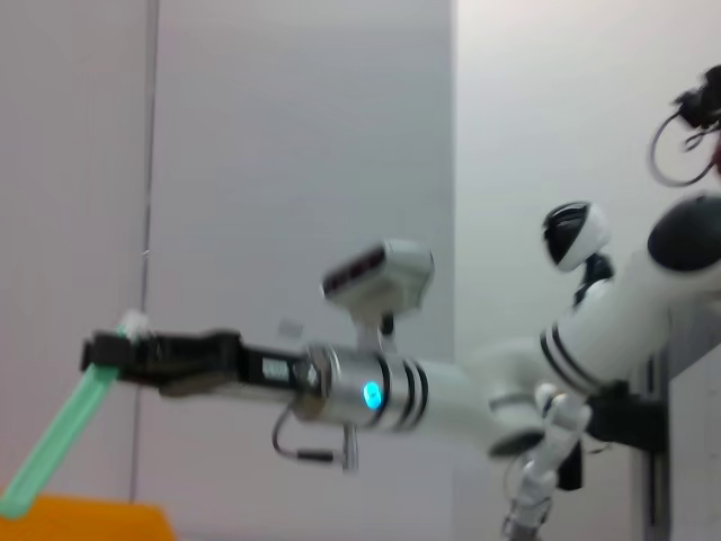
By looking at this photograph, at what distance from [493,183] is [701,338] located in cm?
102.1

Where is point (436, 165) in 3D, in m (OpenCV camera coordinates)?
(0.105, -0.137, 0.863)

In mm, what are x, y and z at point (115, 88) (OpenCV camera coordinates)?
(-291, -227, 849)

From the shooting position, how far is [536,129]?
2643 mm

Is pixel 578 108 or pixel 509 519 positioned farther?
pixel 578 108

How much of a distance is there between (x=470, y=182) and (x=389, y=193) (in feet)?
6.10

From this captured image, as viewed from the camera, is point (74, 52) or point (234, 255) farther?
point (234, 255)

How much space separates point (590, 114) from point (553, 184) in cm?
29.6

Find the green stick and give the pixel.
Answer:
[51,452]

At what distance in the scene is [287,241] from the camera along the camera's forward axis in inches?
34.74

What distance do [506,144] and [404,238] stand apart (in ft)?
6.32

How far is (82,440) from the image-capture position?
780 millimetres

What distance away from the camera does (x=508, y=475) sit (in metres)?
1.99

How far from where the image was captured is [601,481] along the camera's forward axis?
7.994 feet

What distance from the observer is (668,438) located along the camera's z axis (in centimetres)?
186.8

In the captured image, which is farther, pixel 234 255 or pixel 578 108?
pixel 578 108

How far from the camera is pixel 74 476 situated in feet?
2.51

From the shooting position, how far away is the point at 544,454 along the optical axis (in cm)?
187.2
